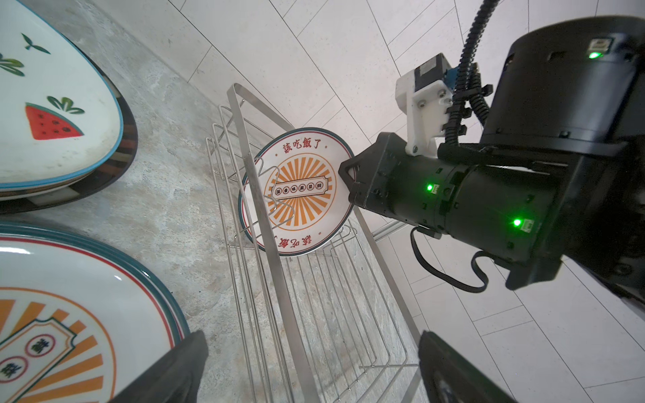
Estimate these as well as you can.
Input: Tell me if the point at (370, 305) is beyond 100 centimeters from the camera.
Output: no
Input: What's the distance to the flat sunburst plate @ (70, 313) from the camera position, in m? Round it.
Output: around 0.14 meters
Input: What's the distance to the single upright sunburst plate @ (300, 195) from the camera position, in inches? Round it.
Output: around 12 inches
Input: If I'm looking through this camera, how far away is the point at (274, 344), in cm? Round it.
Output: around 28 centimeters
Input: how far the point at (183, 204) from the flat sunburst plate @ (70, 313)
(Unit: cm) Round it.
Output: around 15 centimeters
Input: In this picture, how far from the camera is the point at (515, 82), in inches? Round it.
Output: around 5 inches
